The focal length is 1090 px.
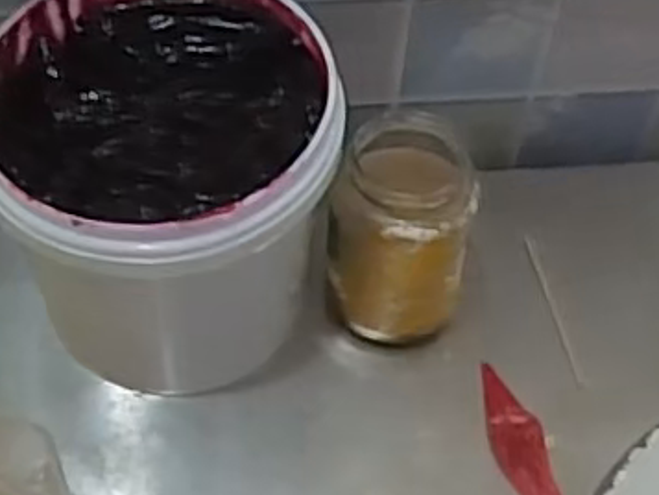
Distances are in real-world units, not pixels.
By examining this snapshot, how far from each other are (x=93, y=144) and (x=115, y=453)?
20.5cm

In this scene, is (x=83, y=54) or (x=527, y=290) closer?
(x=83, y=54)

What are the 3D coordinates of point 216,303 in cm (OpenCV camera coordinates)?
(-7.7, 3.8, 74.4)

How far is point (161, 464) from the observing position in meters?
0.683

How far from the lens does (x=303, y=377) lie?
72.7cm

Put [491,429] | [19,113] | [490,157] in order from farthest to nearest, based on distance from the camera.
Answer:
[490,157]
[491,429]
[19,113]

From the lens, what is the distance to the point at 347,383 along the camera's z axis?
722 millimetres

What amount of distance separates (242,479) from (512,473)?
16.3 cm

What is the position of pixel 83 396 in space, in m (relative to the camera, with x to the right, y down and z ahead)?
(-0.158, 0.096, 0.699)

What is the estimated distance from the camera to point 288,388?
0.723 metres

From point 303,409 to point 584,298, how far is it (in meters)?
0.204

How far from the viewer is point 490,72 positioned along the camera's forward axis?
78.7cm

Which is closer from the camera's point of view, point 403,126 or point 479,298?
point 403,126

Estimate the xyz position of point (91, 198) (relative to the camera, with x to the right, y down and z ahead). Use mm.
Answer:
(-127, -26, 577)

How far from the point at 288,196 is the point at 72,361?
222mm

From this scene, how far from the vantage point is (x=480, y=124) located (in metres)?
0.834

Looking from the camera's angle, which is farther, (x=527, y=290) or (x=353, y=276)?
(x=527, y=290)

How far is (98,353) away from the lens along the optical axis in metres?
0.711

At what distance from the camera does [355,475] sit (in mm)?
678

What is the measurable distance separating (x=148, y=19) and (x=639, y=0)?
33.4cm

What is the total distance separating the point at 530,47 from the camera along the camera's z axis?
770 mm

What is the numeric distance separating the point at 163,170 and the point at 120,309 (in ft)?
0.543

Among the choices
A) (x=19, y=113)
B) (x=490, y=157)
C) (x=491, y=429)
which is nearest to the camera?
(x=19, y=113)
